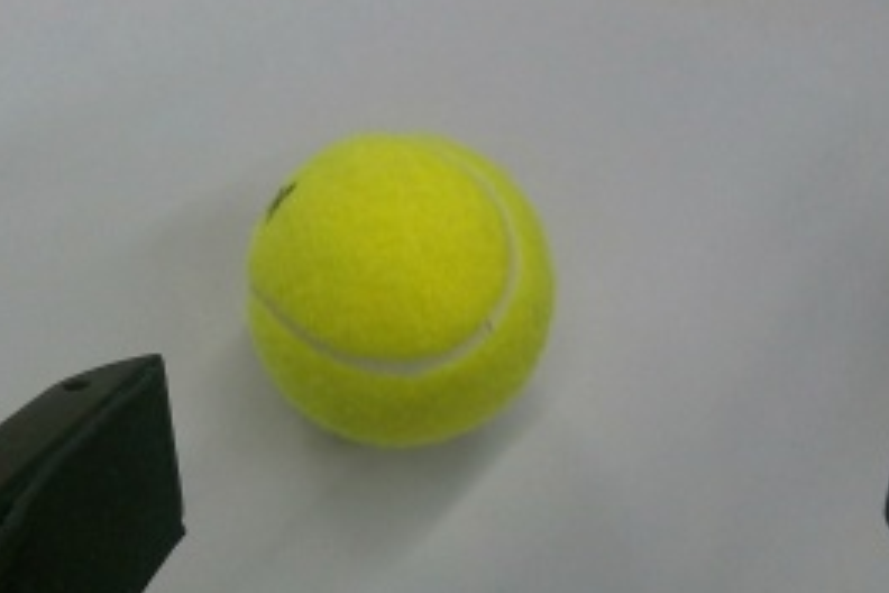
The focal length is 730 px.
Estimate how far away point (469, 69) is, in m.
0.244
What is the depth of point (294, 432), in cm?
17.7
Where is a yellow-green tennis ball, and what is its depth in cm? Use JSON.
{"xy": [399, 261], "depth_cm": 12.8}
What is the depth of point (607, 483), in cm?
19.5
